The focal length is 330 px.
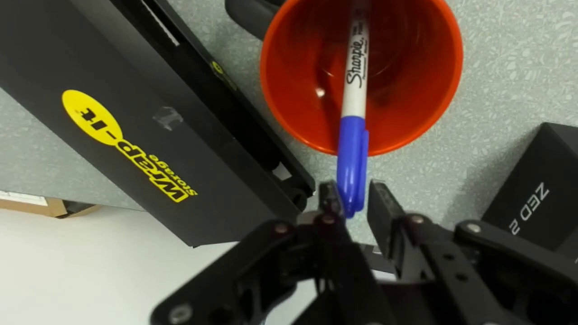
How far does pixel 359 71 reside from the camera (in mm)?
172

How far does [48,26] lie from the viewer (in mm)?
197

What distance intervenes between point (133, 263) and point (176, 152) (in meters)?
0.50

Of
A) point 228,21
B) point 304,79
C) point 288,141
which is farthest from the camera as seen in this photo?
point 288,141

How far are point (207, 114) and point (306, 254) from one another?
0.12 m

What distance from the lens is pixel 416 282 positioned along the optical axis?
0.10 meters

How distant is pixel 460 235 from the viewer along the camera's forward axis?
11.7cm

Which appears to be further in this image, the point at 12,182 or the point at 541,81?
the point at 12,182

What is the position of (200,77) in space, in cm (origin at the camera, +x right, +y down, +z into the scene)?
(-6.1, -5.9, 22.5)

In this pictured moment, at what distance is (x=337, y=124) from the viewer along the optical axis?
0.20 meters

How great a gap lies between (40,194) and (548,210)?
1.584 ft

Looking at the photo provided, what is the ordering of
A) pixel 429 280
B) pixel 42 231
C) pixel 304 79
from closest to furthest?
1. pixel 429 280
2. pixel 304 79
3. pixel 42 231

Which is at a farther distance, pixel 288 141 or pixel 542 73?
pixel 288 141

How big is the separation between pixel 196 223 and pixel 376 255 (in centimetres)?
25.8

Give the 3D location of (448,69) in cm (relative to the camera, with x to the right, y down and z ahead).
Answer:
(7.0, -4.2, 14.8)

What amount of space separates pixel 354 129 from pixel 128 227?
670 millimetres

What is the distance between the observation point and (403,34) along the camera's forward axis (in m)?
0.20

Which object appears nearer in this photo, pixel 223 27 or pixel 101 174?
pixel 223 27

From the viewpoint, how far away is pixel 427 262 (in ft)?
0.31

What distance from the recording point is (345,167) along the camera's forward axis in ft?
0.54

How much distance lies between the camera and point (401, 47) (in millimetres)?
207

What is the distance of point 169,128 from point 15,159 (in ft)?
0.83

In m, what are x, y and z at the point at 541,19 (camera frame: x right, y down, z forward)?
(0.150, -0.087, 0.198)
